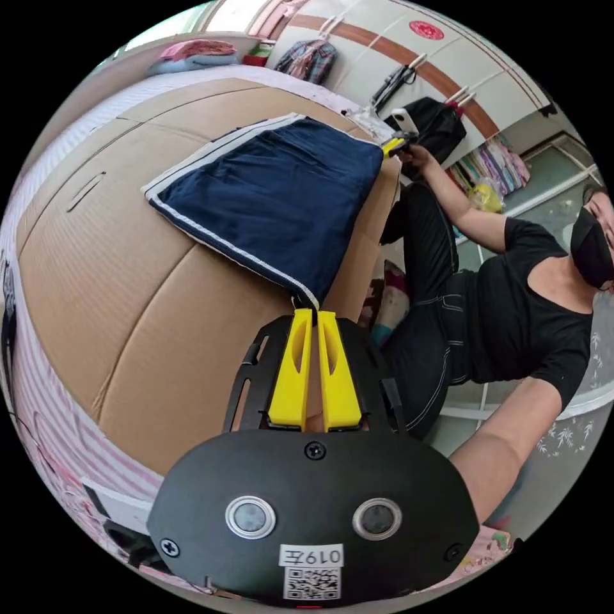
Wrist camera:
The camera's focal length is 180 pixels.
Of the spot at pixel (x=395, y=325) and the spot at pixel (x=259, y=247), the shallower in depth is the spot at pixel (x=259, y=247).
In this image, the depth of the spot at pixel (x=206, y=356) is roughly 9.9 inches.
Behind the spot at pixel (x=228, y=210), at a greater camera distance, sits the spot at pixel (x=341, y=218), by 3.7 inches.
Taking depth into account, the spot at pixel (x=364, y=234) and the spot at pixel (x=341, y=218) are 4.8 inches apart.
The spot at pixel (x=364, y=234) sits 18.5 inches from the camera.
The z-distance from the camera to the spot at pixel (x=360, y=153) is 20.5 inches.
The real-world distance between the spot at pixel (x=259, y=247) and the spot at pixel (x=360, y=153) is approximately 24.5 inches.
